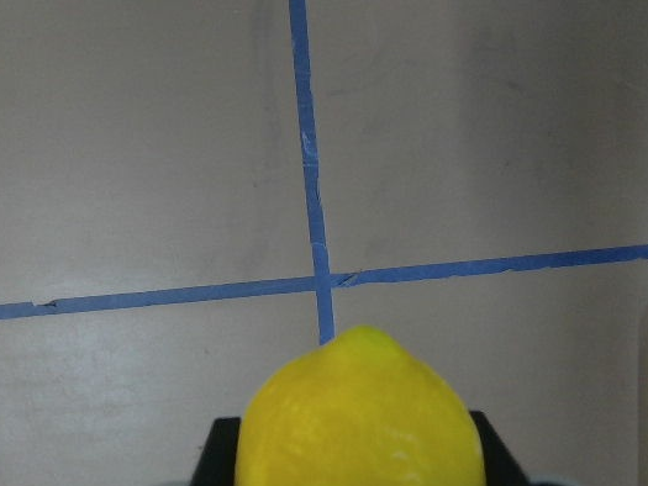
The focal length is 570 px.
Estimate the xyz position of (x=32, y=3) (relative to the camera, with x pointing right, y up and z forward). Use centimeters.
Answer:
(-17.2, 14.2, 33.2)

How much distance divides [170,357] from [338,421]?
0.266 meters

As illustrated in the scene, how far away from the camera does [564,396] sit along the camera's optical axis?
399 millimetres

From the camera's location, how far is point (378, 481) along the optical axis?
13.2cm

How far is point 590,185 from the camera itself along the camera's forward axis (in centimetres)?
37.1

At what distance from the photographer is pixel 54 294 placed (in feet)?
1.204

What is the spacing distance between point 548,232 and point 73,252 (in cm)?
30.6

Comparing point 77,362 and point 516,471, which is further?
point 77,362

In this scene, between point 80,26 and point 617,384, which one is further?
point 617,384

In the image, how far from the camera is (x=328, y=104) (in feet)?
1.157

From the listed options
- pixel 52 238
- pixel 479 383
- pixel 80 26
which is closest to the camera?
pixel 80 26

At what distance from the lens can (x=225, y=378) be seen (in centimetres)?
38.4

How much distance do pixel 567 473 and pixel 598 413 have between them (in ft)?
0.158

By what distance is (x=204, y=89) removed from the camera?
347mm

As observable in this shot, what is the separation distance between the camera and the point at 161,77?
34.4 cm

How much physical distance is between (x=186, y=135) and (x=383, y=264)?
0.489 feet

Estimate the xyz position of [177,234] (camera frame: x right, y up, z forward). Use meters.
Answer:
(-0.094, 0.005, 0.363)

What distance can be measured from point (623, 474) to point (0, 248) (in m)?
0.451

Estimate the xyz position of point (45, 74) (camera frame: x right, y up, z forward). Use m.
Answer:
(-0.169, 0.102, 0.340)

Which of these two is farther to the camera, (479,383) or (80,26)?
(479,383)

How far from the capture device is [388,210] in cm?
36.8

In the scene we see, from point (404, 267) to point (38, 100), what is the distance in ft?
0.820

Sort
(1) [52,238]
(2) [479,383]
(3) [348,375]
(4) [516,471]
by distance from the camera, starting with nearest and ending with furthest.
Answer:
(4) [516,471] → (3) [348,375] → (1) [52,238] → (2) [479,383]
